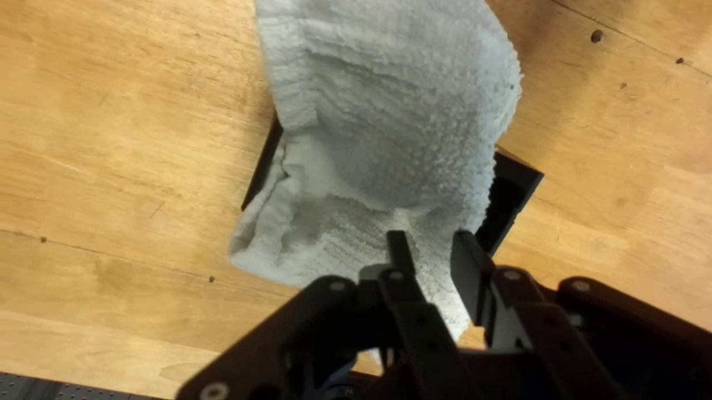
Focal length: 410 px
distance the surface at [166, 289] to the surface at [433, 138] (mm) = 296
the surface at [468, 236] camera distance (mm) = 161
distance camera to the surface at [545, 234] (mm) = 380
the surface at [166, 289] camera range (mm) = 360
Euclidean distance the surface at [468, 236] to the surface at [53, 110] (mm) = 305
nearest pick (the surface at [53, 110], the surface at [48, 313]) = surface at [53, 110]
distance camera to the surface at [140, 174] (mm) = 318
the surface at [433, 138] distance to camera (mm) = 167
